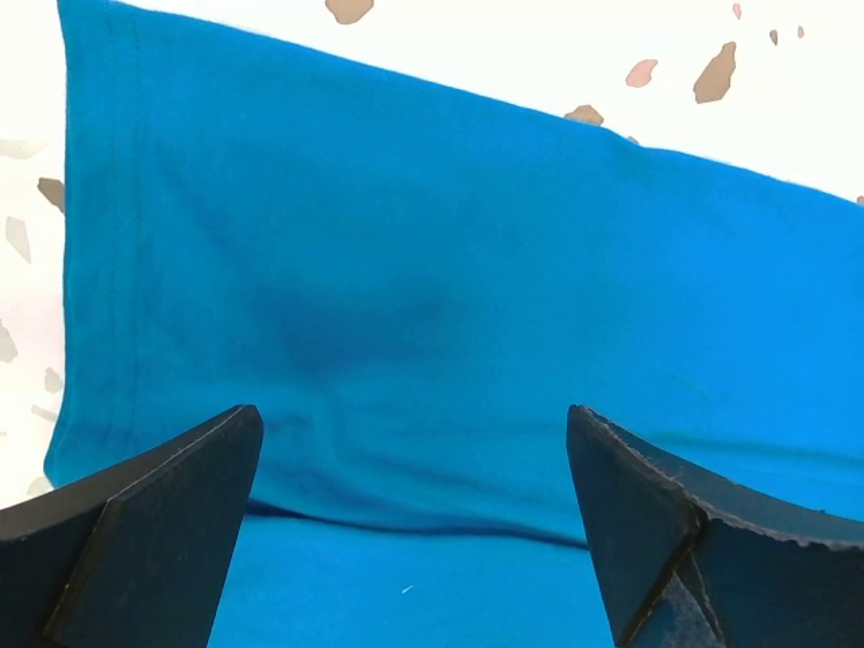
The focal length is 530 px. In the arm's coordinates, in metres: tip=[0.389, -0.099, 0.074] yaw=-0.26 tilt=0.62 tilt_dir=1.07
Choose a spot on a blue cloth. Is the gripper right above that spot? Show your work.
Blue cloth: at (409, 266)
Where the gripper would land: (391, 354)
Gap right in the image: about 0.007 m
Gap up in the image: about 0.034 m
Image right, in the arm's axes = (cos(yaw), sin(yaw)) = (cos(-0.26), sin(-0.26)) = (0.966, -0.257)
Image up, in the arm's axes = (-sin(yaw), cos(yaw)) = (0.257, 0.966)
Move = gap right * image right + gap up * image up = 0.007 * (0.966, -0.257) + 0.034 * (0.257, 0.966) = (0.015, 0.031) m
New position = tip + move = (0.389, -0.099) + (0.015, 0.031) = (0.404, -0.068) m
Length of the move = sqrt(0.015^2 + 0.031^2) = 0.034 m
Lined up (within 0.02 m)? 0.034 >= 0.02, so no
